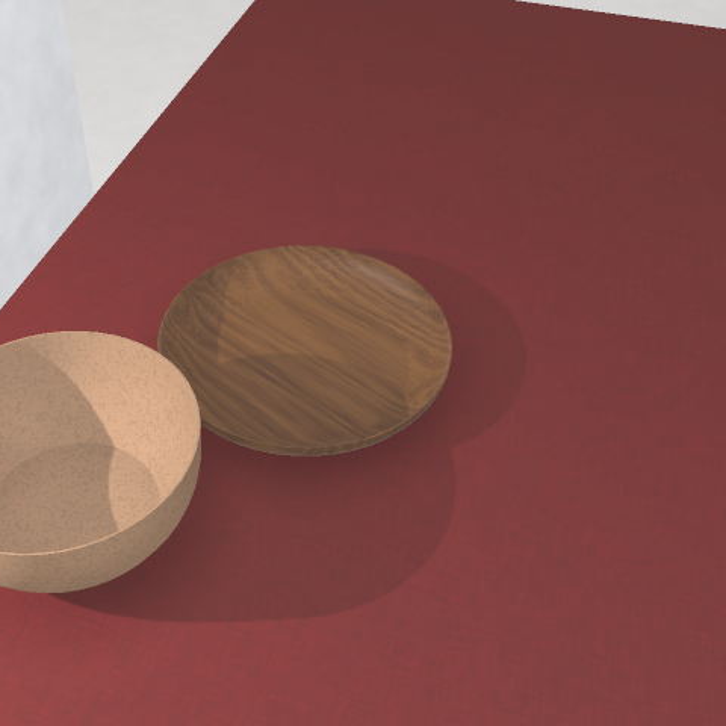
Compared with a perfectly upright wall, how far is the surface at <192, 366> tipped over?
About 70°.
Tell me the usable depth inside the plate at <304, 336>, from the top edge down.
About 22 mm.
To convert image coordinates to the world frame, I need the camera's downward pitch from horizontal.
About 45°.
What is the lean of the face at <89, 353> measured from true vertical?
About 4°.
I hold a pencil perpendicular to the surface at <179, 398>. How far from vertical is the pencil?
About 84°.
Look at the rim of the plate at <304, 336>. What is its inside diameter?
About 184 mm.
